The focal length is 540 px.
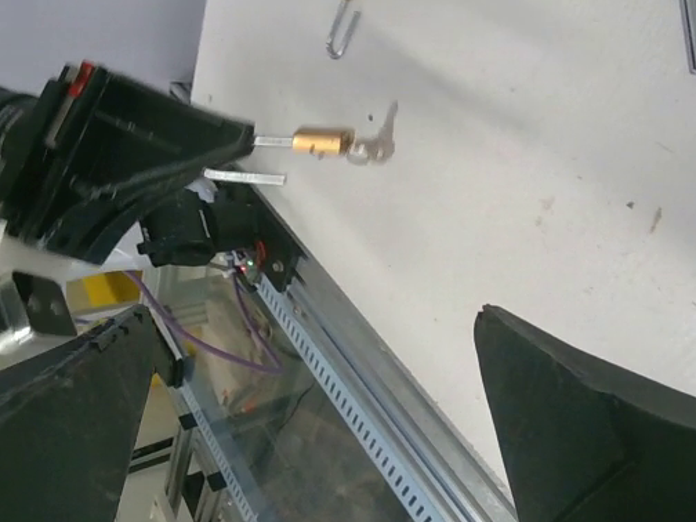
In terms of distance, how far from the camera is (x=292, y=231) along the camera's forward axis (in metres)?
0.61

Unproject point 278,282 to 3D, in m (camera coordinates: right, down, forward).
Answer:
(-0.084, 0.025, 0.641)

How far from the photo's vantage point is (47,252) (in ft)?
0.87

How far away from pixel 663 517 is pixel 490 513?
41.9 cm

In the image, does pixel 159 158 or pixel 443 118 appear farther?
pixel 443 118

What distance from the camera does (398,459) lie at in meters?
0.53

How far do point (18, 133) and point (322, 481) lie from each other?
1.761ft

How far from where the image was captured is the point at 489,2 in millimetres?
373

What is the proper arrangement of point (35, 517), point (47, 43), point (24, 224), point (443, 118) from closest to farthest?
point (35, 517) < point (24, 224) < point (443, 118) < point (47, 43)

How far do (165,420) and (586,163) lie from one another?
9.325 ft

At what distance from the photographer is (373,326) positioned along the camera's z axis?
524 mm

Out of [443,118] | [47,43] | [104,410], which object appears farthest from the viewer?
[47,43]

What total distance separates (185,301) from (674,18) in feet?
3.18

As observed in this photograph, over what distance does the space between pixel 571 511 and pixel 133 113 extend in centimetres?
26.7

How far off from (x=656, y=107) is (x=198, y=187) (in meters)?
0.55

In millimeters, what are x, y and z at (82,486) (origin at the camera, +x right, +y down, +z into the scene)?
(-51, 43, 100)

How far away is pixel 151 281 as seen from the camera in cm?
103.1

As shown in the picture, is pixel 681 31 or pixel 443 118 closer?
pixel 681 31

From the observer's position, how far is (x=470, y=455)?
0.45 m

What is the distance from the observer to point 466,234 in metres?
0.42

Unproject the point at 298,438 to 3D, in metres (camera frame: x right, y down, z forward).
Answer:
(-0.064, 0.229, 0.693)

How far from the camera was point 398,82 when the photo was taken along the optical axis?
17.74 inches
